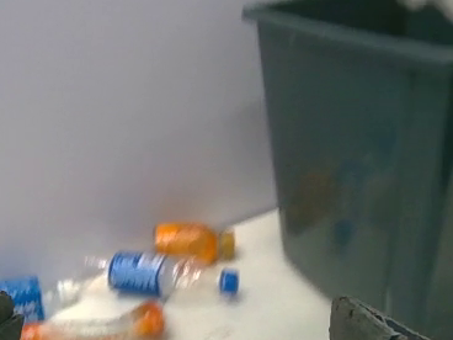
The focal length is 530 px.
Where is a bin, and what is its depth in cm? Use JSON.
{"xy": [440, 122], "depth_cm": 40.6}
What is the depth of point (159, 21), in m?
0.66
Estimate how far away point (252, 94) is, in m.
0.77
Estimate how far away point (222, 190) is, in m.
0.82
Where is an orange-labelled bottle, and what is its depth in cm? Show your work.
Pixel: (186, 239)
Edge pixels: (155, 233), (235, 251)
Apparent span = sqrt((235 - 155)^2 + (251 - 233)^2) = 82 px
Real span: about 11.7 cm
Distance from the camera = focal length * real span / apparent span = 530 * 11.7 / 82 = 75.6 cm
